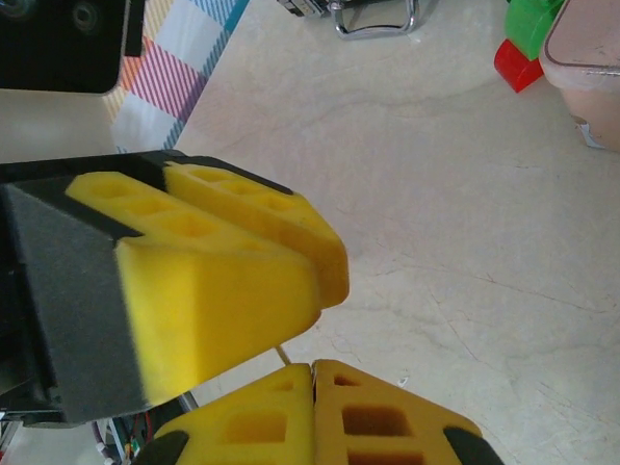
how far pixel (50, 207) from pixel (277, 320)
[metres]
Somewhere around 0.052 metres.
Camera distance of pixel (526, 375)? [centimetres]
23.8 centimetres.
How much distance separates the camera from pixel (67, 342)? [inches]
Looks like 3.6 inches.
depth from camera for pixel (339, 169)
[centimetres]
Pixel (339, 169) sits about 38.9 centimetres away.
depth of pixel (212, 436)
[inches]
Around 2.5 inches.
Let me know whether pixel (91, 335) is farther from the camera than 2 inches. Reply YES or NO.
YES
